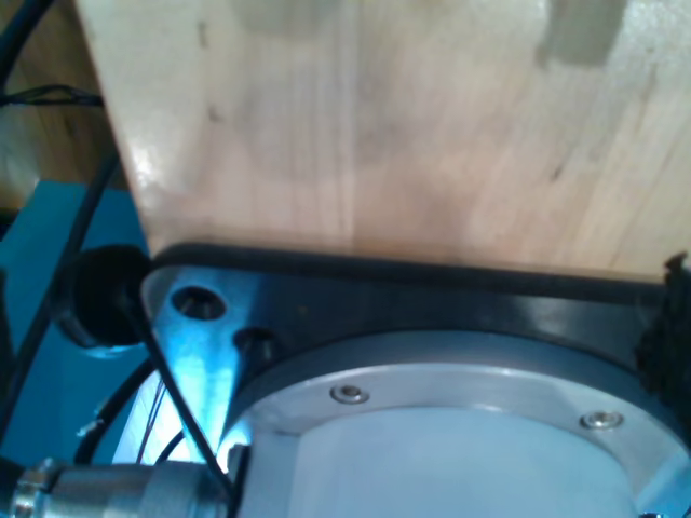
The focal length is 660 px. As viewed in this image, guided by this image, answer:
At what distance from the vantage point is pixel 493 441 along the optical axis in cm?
13.3

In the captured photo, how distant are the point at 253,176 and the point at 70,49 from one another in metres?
1.107

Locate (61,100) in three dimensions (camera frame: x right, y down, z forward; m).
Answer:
(-0.478, -0.276, 1.126)

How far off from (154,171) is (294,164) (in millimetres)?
27

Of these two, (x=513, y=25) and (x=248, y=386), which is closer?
(x=513, y=25)

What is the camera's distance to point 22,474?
0.527ft

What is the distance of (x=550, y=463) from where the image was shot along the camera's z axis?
0.439ft

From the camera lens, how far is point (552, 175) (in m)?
0.115

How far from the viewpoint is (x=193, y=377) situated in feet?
0.547

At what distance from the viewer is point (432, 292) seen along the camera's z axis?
134mm

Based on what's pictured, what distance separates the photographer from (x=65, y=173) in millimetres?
1310

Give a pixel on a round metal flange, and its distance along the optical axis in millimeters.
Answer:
(454, 399), 139 millimeters

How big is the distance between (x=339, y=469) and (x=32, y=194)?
1377 millimetres

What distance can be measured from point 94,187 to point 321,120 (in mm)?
165

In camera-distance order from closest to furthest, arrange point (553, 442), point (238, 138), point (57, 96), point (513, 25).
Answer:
point (513, 25), point (238, 138), point (553, 442), point (57, 96)

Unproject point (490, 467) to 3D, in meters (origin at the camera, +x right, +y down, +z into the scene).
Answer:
(0.029, 0.040, 0.129)

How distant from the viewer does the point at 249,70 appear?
10.6 centimetres

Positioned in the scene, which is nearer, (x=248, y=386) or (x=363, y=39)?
(x=363, y=39)
